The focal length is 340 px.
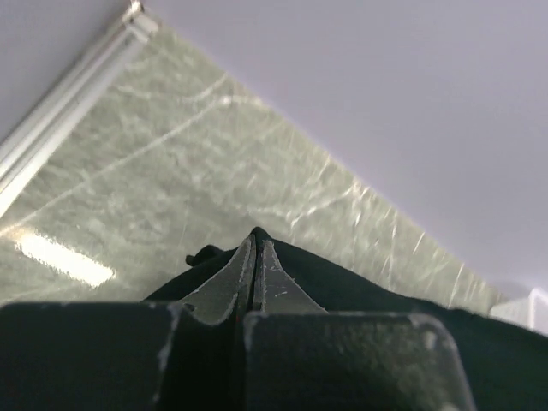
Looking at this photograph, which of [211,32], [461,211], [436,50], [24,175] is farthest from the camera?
[461,211]

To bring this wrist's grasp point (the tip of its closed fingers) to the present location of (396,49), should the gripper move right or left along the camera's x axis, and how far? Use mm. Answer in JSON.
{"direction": "right", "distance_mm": 159}

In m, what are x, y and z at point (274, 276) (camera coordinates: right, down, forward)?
(0.000, 0.021, 0.100)

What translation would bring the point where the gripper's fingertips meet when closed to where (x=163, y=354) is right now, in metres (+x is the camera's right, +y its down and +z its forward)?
(-0.006, -0.002, -0.114)

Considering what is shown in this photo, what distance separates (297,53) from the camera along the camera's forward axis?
46.5 centimetres

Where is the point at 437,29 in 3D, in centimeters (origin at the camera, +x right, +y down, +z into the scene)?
(18.6, -20.0, 37.2)

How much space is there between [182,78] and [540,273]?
2.624 ft

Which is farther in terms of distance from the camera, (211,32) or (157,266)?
(211,32)

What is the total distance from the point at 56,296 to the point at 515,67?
565 millimetres

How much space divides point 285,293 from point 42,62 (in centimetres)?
40.9

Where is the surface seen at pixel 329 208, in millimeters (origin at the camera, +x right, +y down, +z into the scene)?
(98, 1, 584)

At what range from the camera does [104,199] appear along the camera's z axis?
0.394 metres

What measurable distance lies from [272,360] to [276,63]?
1.685ft

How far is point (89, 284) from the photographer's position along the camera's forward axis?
1.205 ft

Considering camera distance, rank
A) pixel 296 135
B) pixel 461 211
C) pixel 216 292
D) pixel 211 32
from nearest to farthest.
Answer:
1. pixel 216 292
2. pixel 211 32
3. pixel 296 135
4. pixel 461 211

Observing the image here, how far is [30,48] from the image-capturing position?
31.9 cm

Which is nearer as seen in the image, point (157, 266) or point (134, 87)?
point (157, 266)

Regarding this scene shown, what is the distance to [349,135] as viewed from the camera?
561mm

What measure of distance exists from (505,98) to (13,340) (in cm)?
51.3

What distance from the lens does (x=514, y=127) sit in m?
0.440

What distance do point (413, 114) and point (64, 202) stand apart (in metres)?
0.468

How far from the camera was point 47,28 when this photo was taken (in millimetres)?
325

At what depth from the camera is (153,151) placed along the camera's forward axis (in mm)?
439

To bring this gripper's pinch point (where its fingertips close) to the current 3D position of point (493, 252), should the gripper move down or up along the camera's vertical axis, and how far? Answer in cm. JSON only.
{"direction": "down", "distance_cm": 7.6}

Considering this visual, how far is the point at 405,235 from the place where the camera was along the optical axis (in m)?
0.679

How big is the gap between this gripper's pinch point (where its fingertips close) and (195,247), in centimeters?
31.0

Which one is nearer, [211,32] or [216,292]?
[216,292]
